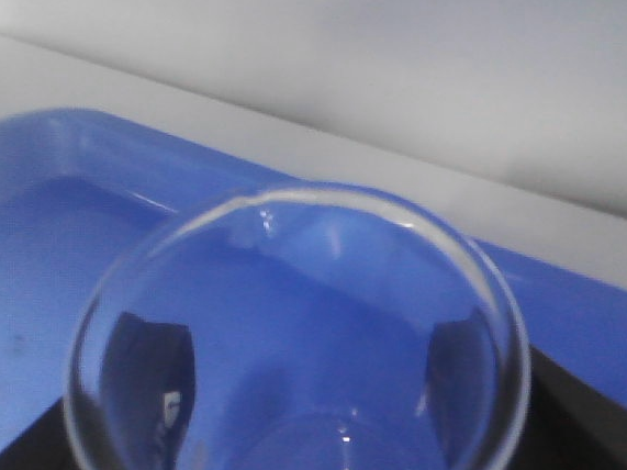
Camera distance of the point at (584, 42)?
24.7 cm.

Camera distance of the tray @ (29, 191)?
28.6 cm.

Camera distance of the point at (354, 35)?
30.1 cm.

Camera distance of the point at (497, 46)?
26.7 cm.

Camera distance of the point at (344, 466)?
14.0 cm.

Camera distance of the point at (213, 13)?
33.8 cm.

